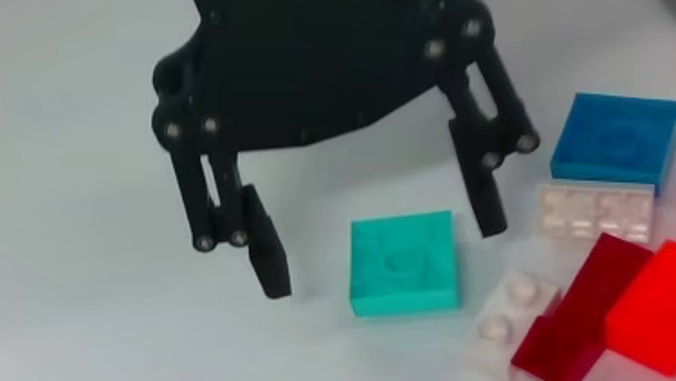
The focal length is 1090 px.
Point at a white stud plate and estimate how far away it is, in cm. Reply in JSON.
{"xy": [505, 322], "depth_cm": 31.5}
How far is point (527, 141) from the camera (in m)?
0.300
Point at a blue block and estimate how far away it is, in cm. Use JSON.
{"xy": [617, 136], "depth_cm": 33.7}
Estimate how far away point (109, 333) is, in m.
0.367
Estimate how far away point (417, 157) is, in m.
0.371
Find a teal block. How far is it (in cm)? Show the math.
Location: (404, 264)
Opposite edges: (348, 267), (456, 260)
Span in the image = √((456 - 348)² + (267 - 260)²) = 108 px
True span ≈ 3.3 cm
Distance from the camera = focal length × true span / span in the image = 1090 × 3.3 / 108 = 33.3 cm
